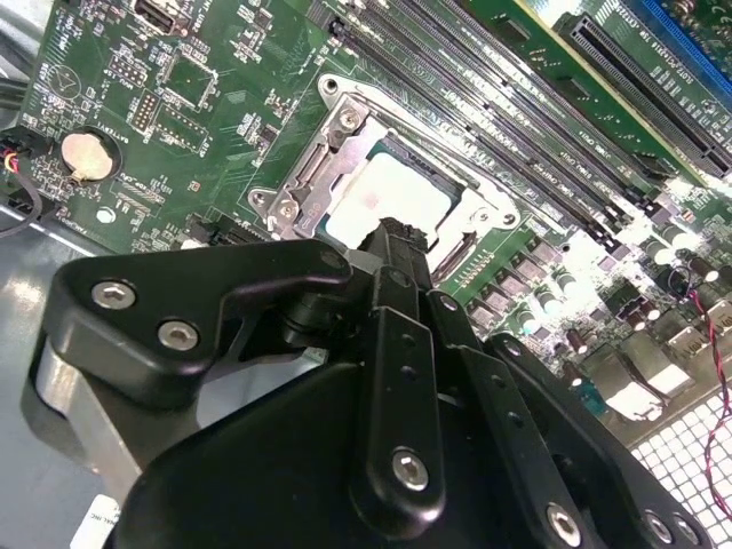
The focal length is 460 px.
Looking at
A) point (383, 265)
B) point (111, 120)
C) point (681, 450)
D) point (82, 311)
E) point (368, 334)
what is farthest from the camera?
point (681, 450)

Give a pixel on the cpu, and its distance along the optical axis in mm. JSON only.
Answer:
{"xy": [384, 193], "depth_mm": 186}

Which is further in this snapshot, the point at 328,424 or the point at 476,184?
the point at 476,184

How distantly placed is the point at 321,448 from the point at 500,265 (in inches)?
6.39

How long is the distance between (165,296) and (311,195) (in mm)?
118

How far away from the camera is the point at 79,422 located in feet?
0.228

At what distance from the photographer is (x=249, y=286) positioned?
88 millimetres

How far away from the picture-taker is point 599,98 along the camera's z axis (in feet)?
0.492

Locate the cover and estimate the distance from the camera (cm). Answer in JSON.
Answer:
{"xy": [311, 175], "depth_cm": 18.4}

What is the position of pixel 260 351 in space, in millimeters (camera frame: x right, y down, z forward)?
(-23, 18, 102)

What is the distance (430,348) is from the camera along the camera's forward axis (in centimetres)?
9.3

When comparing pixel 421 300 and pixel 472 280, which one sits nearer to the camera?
pixel 421 300

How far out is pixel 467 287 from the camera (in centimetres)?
21.7

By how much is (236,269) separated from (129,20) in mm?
130

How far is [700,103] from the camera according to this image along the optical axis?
174 millimetres

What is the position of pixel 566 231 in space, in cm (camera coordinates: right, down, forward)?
(9.1, -1.8, 20.2)

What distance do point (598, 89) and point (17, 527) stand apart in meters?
0.212

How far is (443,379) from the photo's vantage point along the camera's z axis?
10.3cm

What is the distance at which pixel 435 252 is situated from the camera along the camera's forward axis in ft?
0.652
